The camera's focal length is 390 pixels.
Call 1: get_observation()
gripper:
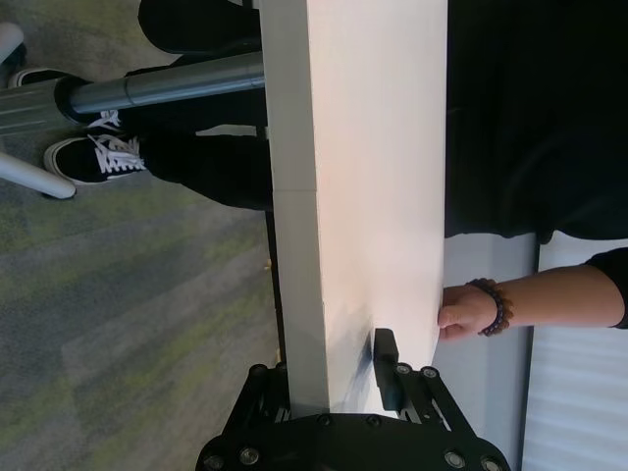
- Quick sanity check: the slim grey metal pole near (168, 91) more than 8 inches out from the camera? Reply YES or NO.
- YES
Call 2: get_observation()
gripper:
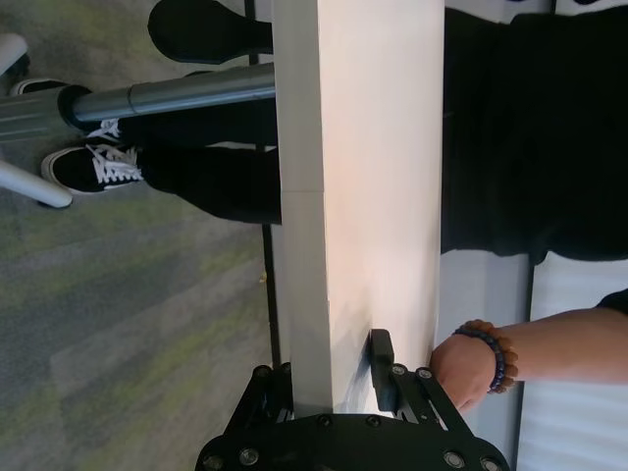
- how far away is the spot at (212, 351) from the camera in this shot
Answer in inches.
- 53.6 inches
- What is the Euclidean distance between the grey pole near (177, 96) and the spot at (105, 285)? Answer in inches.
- 29.7 inches
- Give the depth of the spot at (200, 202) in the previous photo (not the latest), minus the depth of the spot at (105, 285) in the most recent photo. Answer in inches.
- 11.9 inches
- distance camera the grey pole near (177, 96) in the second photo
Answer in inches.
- 13.9 inches
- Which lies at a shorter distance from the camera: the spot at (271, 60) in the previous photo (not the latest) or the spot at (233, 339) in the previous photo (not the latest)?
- The spot at (271, 60) in the previous photo (not the latest)
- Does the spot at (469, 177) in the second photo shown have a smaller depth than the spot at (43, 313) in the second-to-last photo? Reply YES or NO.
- YES
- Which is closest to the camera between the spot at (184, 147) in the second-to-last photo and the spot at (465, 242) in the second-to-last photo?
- The spot at (184, 147) in the second-to-last photo
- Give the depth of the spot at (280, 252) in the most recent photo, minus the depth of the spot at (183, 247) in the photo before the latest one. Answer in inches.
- 18.2 inches
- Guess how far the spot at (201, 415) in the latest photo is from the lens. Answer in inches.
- 51.8 inches
